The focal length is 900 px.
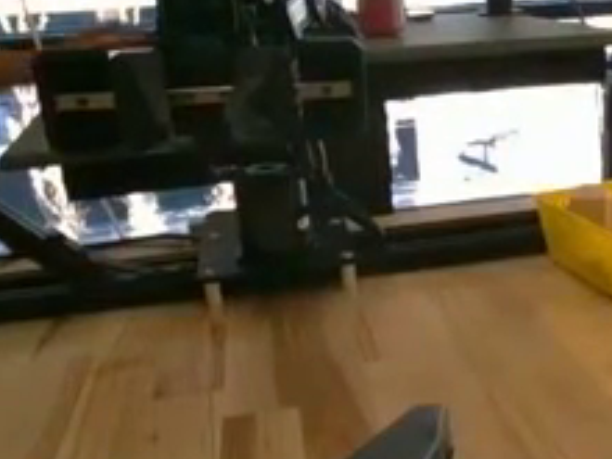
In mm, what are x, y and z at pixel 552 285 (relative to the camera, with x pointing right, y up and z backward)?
(194, -43, -697)

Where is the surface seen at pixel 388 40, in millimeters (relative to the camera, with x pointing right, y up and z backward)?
(112, 250, -1221)

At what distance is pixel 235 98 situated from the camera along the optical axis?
21.48 inches

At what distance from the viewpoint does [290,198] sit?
0.74 m

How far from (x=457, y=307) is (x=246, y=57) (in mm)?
242

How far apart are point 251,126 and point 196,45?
70 mm

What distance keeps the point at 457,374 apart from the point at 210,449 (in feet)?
0.51

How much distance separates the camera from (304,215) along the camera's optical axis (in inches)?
30.42

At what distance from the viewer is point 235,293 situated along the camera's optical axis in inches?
30.22

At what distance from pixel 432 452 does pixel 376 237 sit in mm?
704

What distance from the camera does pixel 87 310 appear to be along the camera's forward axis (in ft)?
2.52

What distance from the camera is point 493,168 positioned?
3.67 m

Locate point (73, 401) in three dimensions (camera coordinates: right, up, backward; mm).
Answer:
(-139, -108, -604)

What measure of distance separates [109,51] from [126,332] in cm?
22.8

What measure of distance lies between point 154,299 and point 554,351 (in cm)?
34.0

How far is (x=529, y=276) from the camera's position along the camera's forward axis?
725 millimetres

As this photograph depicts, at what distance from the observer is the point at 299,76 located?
588 millimetres

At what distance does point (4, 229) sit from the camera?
77.0 cm
